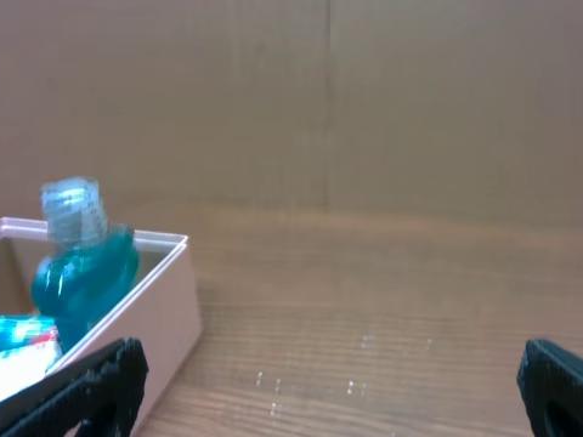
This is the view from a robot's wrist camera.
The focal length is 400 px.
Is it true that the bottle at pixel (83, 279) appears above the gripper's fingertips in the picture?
Yes.

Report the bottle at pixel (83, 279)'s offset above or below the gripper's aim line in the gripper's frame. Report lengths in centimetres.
Move 6.2 cm down.

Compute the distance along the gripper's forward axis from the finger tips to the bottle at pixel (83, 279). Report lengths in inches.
About 5.0 in, forward only.

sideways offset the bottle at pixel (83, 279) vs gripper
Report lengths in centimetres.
It's 14.9 cm to the left.

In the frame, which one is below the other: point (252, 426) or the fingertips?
In the frame, point (252, 426) is below the fingertips.

